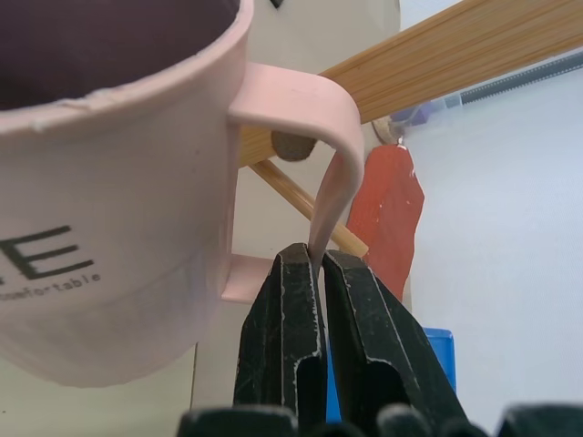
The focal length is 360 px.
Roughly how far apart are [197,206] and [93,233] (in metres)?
0.02

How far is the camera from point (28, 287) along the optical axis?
64 millimetres

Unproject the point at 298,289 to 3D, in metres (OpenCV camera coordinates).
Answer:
(0.002, 0.014, 0.070)

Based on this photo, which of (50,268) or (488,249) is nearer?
(50,268)

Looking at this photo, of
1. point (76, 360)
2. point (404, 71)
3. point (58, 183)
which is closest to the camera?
point (58, 183)

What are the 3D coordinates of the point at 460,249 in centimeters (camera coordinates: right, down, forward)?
(28.9, 5.3, 59.6)

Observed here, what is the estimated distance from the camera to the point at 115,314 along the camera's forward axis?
8.1 cm

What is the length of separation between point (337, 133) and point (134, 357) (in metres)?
0.09

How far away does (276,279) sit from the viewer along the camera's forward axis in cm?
7.5

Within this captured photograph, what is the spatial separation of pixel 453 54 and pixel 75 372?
15.5 cm

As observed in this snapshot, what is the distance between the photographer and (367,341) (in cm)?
6.1

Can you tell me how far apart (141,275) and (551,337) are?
0.58m

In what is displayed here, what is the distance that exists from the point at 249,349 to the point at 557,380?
22.32 inches

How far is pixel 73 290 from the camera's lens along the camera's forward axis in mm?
68

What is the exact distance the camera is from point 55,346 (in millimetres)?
87

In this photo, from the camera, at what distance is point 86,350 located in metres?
0.09

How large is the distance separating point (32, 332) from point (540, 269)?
2.013ft

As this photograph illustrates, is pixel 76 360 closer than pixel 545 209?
Yes

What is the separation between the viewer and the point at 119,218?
6.3cm

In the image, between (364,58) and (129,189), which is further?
(364,58)

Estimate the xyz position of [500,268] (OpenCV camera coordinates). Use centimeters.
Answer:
(33.0, 7.7, 55.1)

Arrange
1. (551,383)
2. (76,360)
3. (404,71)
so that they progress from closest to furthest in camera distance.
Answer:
(76,360)
(404,71)
(551,383)

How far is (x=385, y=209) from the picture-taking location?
44.3 cm
